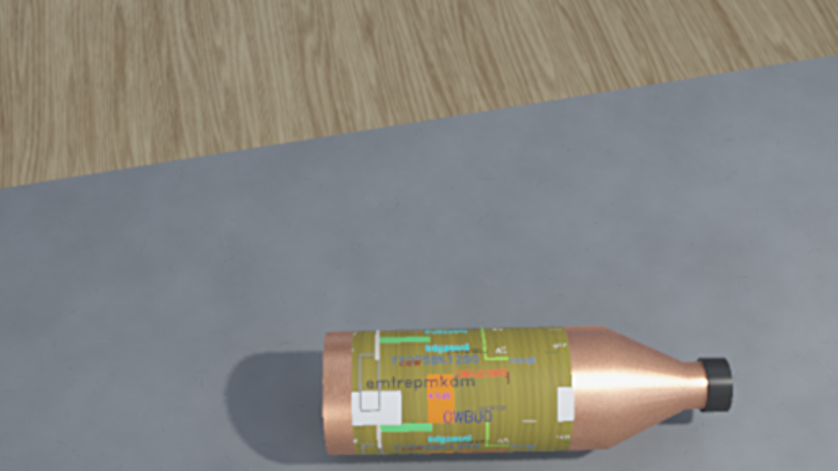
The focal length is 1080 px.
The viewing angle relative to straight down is 39°.
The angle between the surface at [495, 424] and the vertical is 27°.
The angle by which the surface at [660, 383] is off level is 37°.
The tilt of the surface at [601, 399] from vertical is 49°.
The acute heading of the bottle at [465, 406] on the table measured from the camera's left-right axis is 1°.
